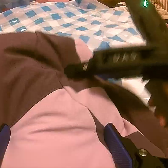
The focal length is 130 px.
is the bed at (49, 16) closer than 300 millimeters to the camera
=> no
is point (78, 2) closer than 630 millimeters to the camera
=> no
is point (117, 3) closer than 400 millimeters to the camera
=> no
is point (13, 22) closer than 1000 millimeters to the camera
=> yes
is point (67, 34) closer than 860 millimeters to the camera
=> yes
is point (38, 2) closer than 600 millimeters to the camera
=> no
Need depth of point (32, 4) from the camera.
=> 790 millimeters
